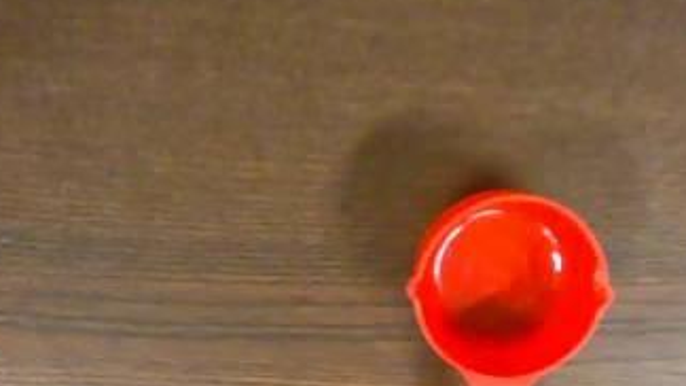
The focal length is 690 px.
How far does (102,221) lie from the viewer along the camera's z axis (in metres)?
0.235

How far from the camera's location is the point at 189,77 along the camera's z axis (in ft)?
0.774

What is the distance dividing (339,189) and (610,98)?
0.321ft

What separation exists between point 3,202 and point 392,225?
131mm

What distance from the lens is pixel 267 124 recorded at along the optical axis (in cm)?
23.6

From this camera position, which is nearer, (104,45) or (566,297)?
(566,297)

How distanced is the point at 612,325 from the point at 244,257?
13.0 cm

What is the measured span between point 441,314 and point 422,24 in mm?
97

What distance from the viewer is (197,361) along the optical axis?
0.233 meters

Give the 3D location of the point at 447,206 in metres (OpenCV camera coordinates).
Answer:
(0.036, 0.005, 0.235)

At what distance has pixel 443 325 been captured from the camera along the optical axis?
22.0cm

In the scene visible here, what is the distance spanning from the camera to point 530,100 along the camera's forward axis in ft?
0.773

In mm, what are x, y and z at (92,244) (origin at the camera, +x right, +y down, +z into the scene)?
(-84, 18, 235)

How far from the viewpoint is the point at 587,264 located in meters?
0.205

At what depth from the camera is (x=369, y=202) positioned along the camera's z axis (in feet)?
0.770

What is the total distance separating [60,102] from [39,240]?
0.152 ft

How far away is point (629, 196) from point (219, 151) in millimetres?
141

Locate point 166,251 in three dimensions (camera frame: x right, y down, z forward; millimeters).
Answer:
(-59, 20, 234)

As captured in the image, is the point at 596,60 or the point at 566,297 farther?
the point at 596,60

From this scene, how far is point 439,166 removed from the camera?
9.25 inches
